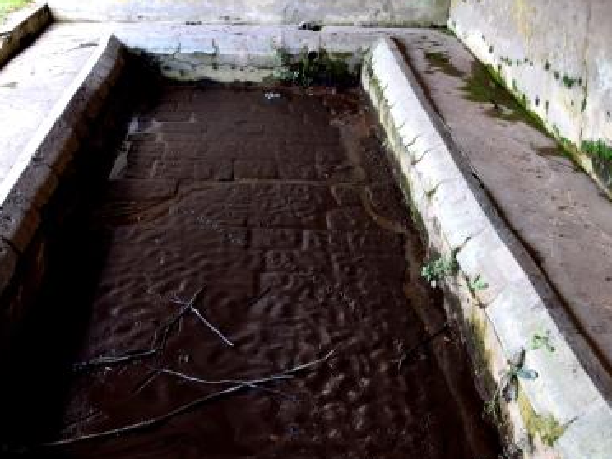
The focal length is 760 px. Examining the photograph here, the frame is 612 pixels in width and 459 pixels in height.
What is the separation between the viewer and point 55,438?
380cm

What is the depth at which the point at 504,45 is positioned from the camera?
305 inches

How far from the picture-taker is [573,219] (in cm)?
493

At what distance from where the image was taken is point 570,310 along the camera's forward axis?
13.0 feet

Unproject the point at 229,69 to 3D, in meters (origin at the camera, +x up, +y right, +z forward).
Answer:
(2.00, -0.96, 9.45)

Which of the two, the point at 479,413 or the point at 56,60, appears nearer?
the point at 479,413

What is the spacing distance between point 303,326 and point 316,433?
0.94 meters

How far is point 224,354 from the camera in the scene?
447cm

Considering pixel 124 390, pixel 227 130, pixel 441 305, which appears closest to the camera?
pixel 124 390

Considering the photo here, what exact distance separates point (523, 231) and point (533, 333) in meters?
1.10

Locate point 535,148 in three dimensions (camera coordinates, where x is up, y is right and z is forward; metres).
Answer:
(0.63, 1.78, 6.08)

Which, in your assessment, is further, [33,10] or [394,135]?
[33,10]

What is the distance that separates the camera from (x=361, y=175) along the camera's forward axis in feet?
23.1

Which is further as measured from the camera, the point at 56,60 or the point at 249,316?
the point at 56,60

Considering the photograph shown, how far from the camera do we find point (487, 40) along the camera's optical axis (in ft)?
27.4

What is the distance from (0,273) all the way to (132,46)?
223 inches

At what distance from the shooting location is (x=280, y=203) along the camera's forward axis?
6338 millimetres

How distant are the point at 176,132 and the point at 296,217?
7.45 ft

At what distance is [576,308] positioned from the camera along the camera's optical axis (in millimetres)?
3975

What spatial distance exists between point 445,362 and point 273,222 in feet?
6.47

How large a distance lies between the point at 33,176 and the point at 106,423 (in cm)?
208

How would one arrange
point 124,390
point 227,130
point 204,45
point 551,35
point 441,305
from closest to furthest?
point 124,390
point 441,305
point 551,35
point 227,130
point 204,45

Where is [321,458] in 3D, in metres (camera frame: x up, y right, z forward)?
(-1.14, 0.07, 3.80)
